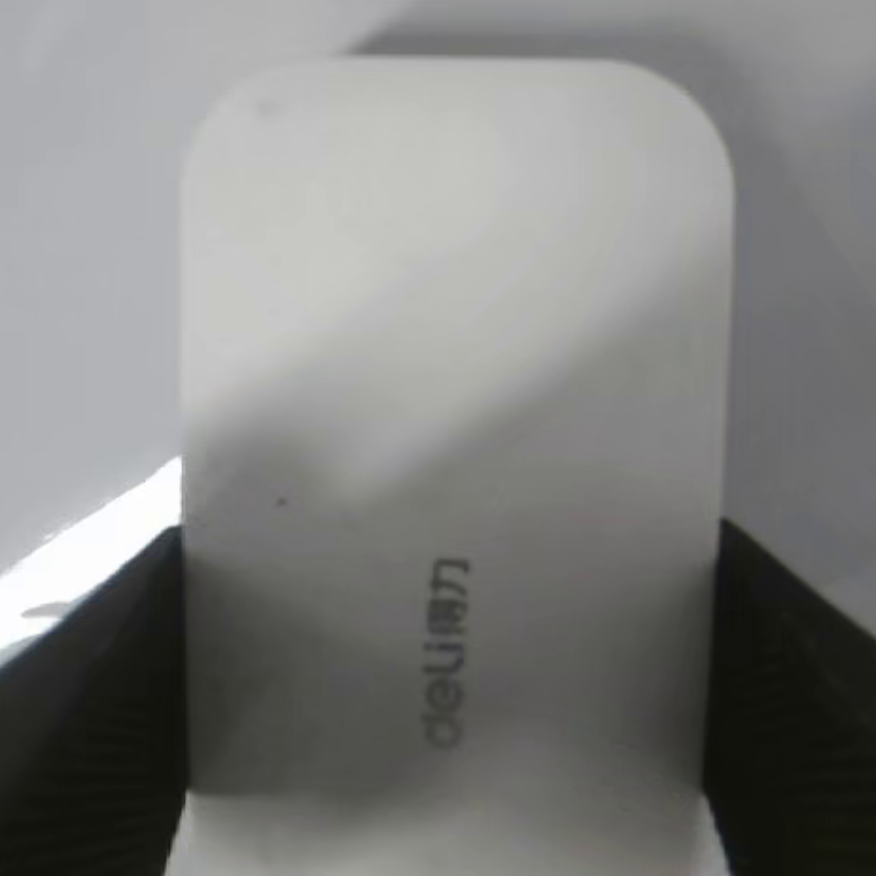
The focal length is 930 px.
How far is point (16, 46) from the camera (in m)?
0.148
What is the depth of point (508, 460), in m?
0.102
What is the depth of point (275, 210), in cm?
10.1
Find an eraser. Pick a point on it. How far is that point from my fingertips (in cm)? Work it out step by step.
Where the fingertips would meet: pixel (443, 582), depth ≈ 12.1 cm
Eraser: pixel (453, 441), depth ≈ 10.2 cm
Forward = object depth − fingertip depth = 10.2 − 12.1 = -1.9 cm
Right of the fingertips ≈ 0.1 cm
Down from the fingertips ≈ -1.9 cm
Distance = √(forward² + right² + down²) = √((-1.9)² + 0.1² + (-1.9)²) = 2.7 cm
